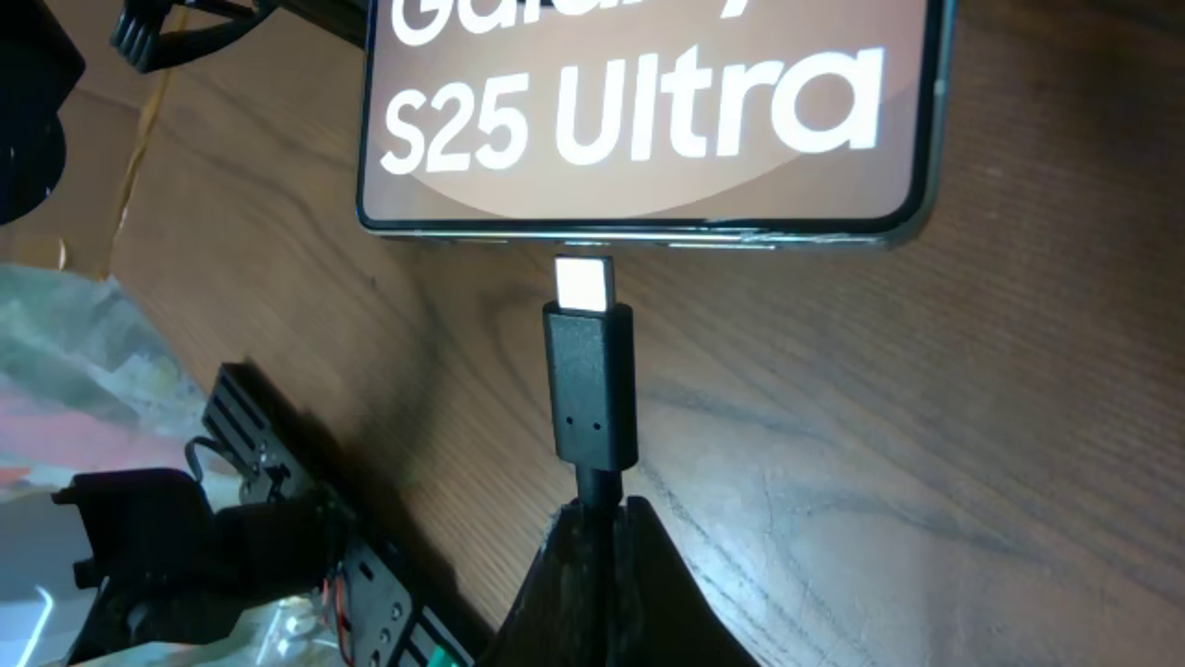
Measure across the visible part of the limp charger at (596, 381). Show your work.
Physical span ~ 1.3 cm
Opposite edges: (550, 384), (634, 380)
Span in pixels = sqrt((634 - 550)**2 + (384 - 380)**2) = 84 px
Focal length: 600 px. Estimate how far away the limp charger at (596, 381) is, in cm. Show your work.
Distance = focal length * physical span / span in pixels = 600 * 1.3 / 84 = 9.3 cm
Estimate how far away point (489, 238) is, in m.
0.08
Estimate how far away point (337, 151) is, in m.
0.49
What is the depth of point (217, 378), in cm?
53.2
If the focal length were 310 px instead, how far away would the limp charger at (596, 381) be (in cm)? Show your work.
Distance = focal length * physical span / span in pixels = 310 * 1.3 / 84 = 4.8 cm
